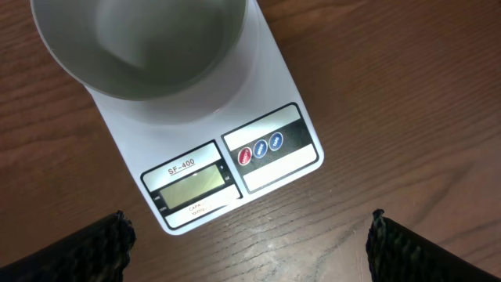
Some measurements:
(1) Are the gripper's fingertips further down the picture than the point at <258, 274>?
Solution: No
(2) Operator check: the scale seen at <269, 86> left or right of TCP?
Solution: Right
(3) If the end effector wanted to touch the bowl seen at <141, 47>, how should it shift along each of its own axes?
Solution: 0.081m to the left, 0.053m up, 0.125m forward
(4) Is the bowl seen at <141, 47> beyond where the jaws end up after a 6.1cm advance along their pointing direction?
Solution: Yes
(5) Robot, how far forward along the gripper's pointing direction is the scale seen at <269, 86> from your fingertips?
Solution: 0.134m
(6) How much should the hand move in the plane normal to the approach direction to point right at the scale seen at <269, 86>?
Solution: 0.014m to the right, 0.021m up
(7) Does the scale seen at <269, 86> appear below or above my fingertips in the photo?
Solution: Above
